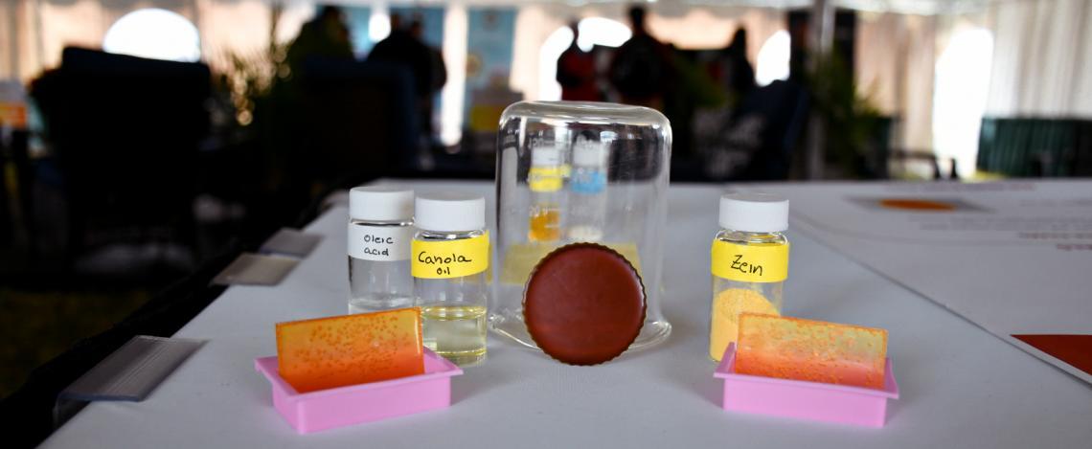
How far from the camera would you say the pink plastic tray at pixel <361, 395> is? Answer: Approximately 13 in
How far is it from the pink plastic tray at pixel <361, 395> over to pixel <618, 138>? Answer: Approximately 7 in
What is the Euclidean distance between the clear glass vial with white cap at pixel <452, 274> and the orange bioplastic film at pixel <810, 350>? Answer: Approximately 5 in
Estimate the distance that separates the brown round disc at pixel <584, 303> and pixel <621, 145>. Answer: Approximately 4 in
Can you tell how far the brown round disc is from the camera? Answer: Approximately 15 in
